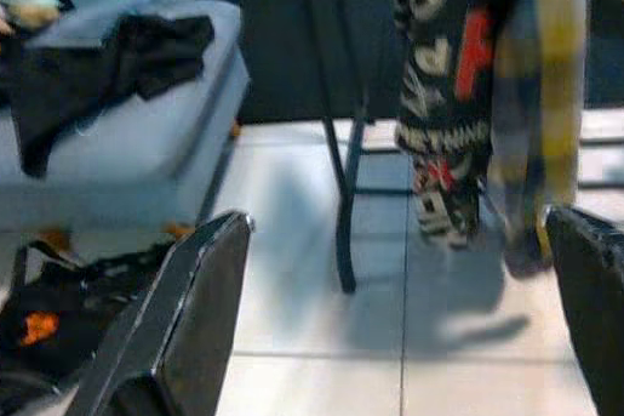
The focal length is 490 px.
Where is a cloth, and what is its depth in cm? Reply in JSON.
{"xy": [56, 86], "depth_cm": 84.1}
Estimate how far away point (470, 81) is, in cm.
53.2
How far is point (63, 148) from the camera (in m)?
0.85
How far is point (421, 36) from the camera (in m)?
0.51
